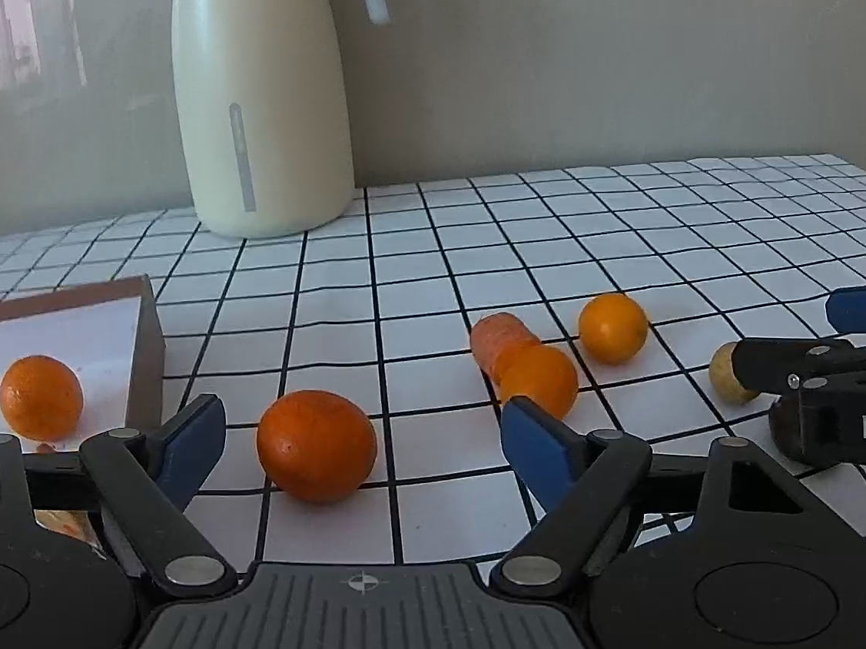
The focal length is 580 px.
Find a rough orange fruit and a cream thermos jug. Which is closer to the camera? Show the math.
Rough orange fruit: pixel (315, 438), depth ≈ 18.7 cm
Cream thermos jug: pixel (255, 46), depth ≈ 37.7 cm
Comparison: 18.7 < 37.7
Closer to the camera: rough orange fruit
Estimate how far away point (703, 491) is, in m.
0.073
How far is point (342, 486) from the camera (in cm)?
19.0
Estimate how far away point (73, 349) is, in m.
0.278
